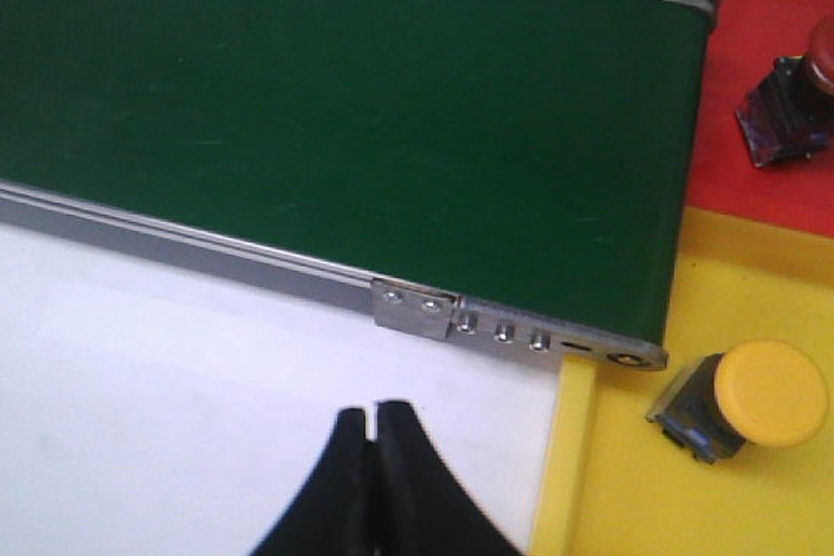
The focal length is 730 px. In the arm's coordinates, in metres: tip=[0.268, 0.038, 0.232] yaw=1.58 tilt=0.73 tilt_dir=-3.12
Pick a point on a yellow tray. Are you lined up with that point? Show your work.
Yellow tray: pixel (641, 519)
Going straight down, the gripper lands at: (392, 519)
Offset right in the picture ≈ 0.106 m
Offset up in the picture ≈ -0.001 m
Picture right, in the arm's axes = (cos(yaw), sin(yaw)) = (cos(1.58), sin(1.58)) = (-0.009, 1.000)
Picture up, in the arm's axes = (-sin(yaw), cos(yaw)) = (-1.000, -0.009)
Move = offset right · picture right + offset up · picture up = 0.106 · (-0.009, 1.000) + (-0.001) · (-1.000, -0.009) = (0.000, 0.106) m
Goal = tip + move = (0.268, 0.038) + (0.000, 0.106) = (0.268, 0.144) m
Length of the move = √(0.000² + 0.106²) = 0.106 m
Lined up (within 0.02 m)? 0.106 ≥ 0.02, so no
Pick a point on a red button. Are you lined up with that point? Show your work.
Red button: pixel (811, 82)
Going straight down, the gripper lands at: (392, 519)
Offset right in the picture ≈ 0.183 m
Offset up in the picture ≈ 0.170 m
Picture right, in the arm's axes = (cos(yaw), sin(yaw)) = (cos(1.58), sin(1.58)) = (-0.009, 1.000)
Picture up, in the arm's axes = (-sin(yaw), cos(yaw)) = (-1.000, -0.009)
Move = offset right · picture right + offset up · picture up = 0.183 · (-0.009, 1.000) + 0.170 · (-1.000, -0.009) = (-0.172, 0.181) m
Goal = tip + move = (0.268, 0.038) + (-0.172, 0.181) = (0.096, 0.219) m
Length of the move = √((-0.172)² + 0.181²) = 0.250 m
Lined up (within 0.02 m)? 0.250 ≥ 0.02, so no
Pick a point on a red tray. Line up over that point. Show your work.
Red tray: pixel (774, 2)
Going straight down, the gripper lands at: (392, 519)
Offset right in the picture ≈ 0.212 m
Offset up in the picture ≈ 0.261 m
Picture right, in the arm's axes = (cos(yaw), sin(yaw)) = (cos(1.58), sin(1.58)) = (-0.009, 1.000)
Picture up, in the arm's axes = (-sin(yaw), cos(yaw)) = (-1.000, -0.009)
Move = offset right · picture right + offset up · picture up = 0.212 · (-0.009, 1.000) + 0.261 · (-1.000, -0.009) = (-0.263, 0.210) m
Goal = tip + move = (0.268, 0.038) + (-0.263, 0.210) = (0.005, 0.248) m
Length of the move = √((-0.263)² + 0.210²) = 0.337 m
Lined up before moving (within 0.02 m)? 0.337 ≥ 0.02, so no
